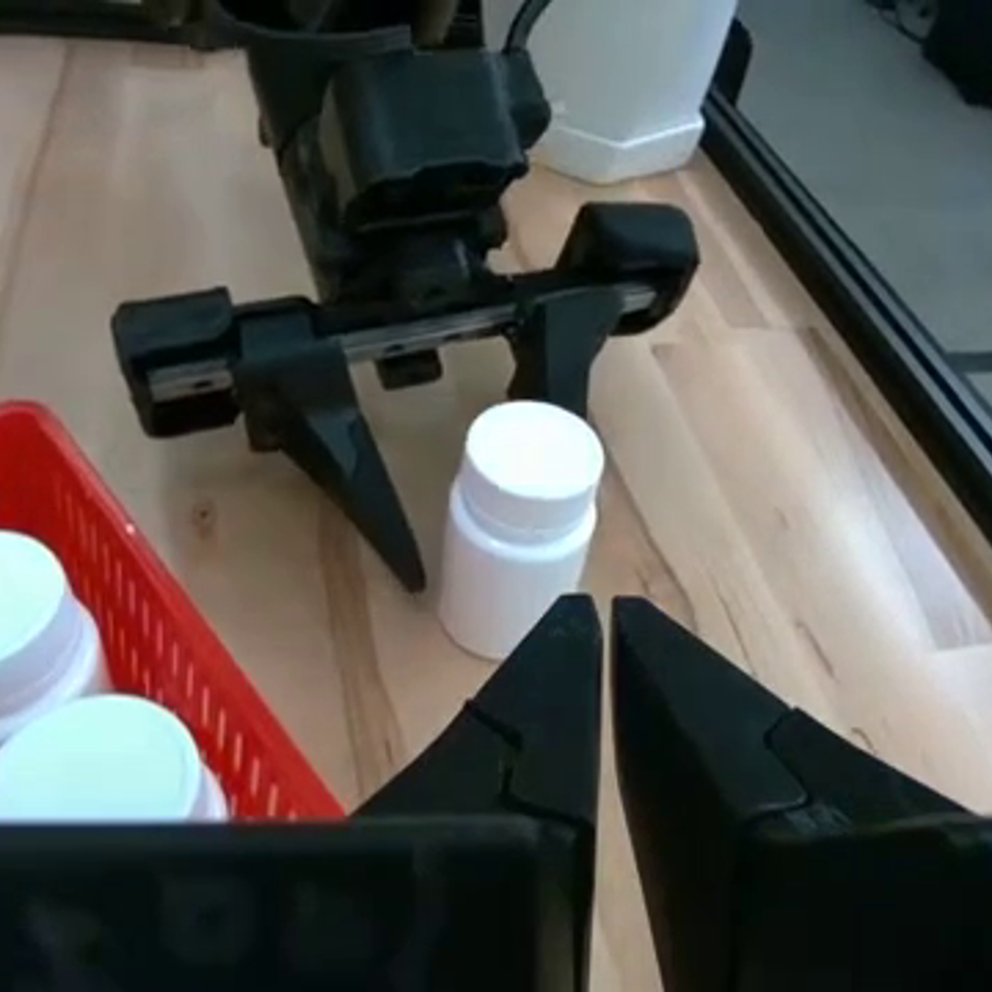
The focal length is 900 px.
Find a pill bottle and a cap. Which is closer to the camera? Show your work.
Pill bottle: pixel (97, 767), depth ~ 15.3 cm
Cap: pixel (533, 453), depth ~ 22.7 cm
Compare the depths: 15.3 < 22.7
Closer: pill bottle
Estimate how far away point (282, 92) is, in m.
0.29
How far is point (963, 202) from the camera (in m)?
2.56
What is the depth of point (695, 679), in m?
0.08
